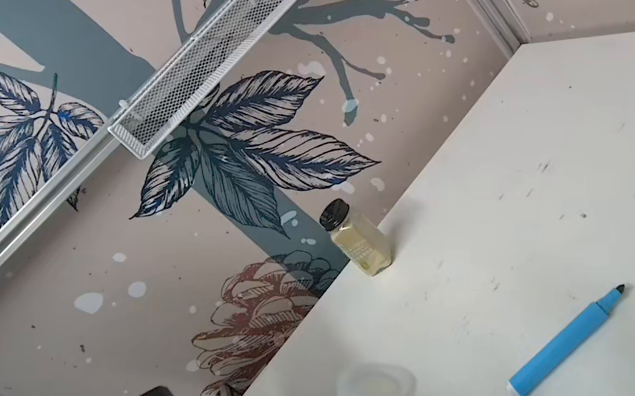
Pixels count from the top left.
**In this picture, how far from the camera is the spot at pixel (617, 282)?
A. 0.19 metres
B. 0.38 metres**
B.

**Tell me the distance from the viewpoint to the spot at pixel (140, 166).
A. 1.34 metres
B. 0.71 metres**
B.

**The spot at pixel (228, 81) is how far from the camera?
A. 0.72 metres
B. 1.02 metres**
A.

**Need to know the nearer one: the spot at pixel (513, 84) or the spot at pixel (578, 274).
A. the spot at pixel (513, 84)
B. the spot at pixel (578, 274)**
B.

